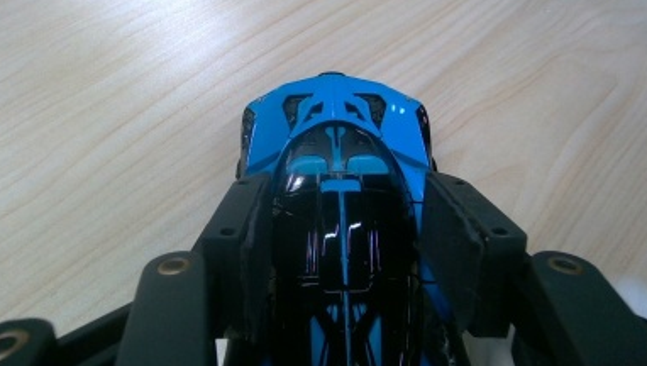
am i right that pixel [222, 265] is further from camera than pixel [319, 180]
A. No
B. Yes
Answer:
A
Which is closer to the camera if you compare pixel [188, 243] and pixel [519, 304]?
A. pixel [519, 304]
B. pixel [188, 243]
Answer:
A
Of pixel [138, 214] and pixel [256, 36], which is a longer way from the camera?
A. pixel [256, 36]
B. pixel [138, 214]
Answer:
A
